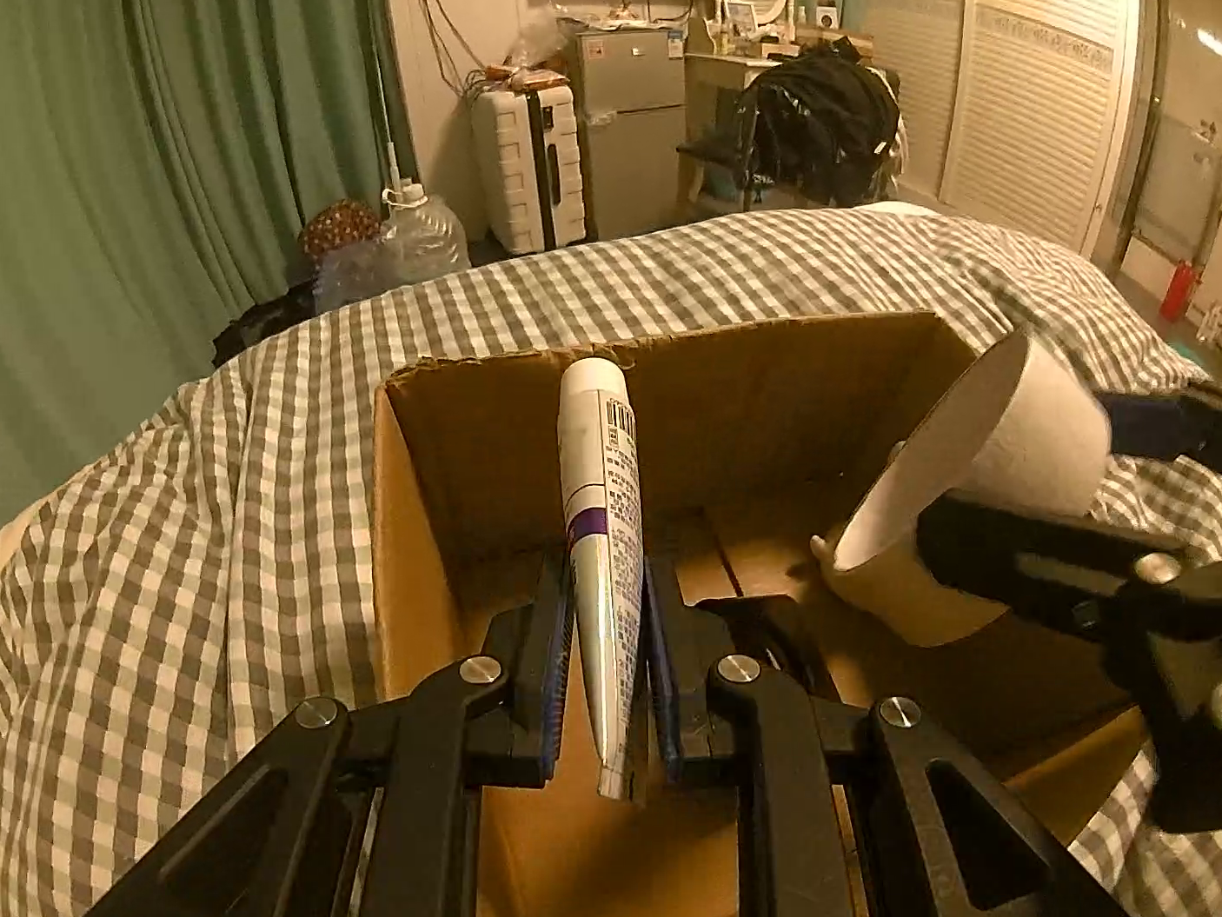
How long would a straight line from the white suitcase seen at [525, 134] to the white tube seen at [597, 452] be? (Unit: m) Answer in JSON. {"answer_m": 1.661}
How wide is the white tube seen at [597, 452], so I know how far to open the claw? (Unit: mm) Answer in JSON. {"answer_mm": 14}
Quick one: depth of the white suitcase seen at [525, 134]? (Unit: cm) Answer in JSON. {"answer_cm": 147.1}
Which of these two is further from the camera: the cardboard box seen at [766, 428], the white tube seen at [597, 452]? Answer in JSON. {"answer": "cardboard box"}
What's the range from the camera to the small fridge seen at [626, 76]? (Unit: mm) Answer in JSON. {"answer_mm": 1508}
